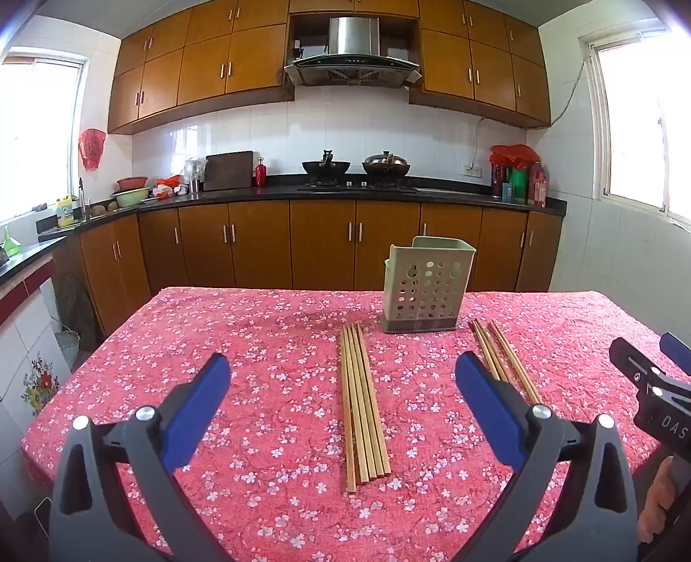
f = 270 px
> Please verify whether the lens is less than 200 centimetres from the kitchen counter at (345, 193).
Yep
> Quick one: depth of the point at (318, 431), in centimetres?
~23.7 centimetres
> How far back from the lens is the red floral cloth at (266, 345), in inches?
~14.4 inches
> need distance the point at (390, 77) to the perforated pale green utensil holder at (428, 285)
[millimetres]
~1736 millimetres
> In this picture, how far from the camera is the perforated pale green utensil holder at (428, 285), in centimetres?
~38.2 centimetres
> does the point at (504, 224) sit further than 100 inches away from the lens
Nope
